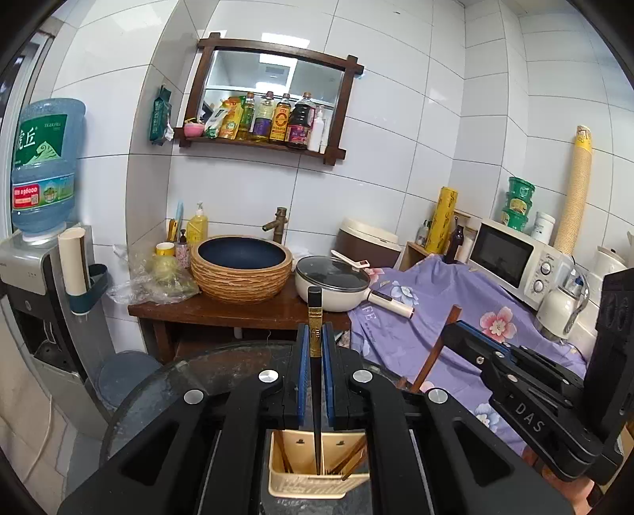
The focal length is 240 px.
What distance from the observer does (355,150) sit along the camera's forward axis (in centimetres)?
105.9

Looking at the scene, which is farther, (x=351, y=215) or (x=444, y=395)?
(x=351, y=215)

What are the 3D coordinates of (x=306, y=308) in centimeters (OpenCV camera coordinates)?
(-3.7, 15.1, 86.2)

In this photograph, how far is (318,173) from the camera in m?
1.068

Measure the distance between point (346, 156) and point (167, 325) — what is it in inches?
41.05

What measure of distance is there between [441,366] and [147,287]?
1.062 m

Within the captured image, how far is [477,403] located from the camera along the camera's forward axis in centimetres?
58.7

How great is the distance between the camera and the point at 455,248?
3.345 ft

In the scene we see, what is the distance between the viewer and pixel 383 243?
3.355ft

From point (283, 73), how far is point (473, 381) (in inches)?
57.29

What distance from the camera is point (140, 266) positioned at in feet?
2.132

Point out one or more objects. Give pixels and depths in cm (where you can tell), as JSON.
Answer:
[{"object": "water dispenser", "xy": [35, 258]}, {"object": "lidded white pot", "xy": [337, 283], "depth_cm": 83.1}, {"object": "round dark glass table", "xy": [190, 380]}, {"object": "beige utensil holder", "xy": [304, 481]}, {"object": "purple floral cloth", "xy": [428, 317], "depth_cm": 83.2}, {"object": "basin", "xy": [240, 269]}]

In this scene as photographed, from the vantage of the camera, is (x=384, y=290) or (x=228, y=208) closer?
(x=384, y=290)

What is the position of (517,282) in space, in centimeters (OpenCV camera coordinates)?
(80.1, 6.2, 72.7)

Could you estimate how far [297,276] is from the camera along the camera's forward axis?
86.2 centimetres

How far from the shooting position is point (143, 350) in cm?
76.2

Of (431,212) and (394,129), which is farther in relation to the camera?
(431,212)

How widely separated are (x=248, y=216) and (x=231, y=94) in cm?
58.6
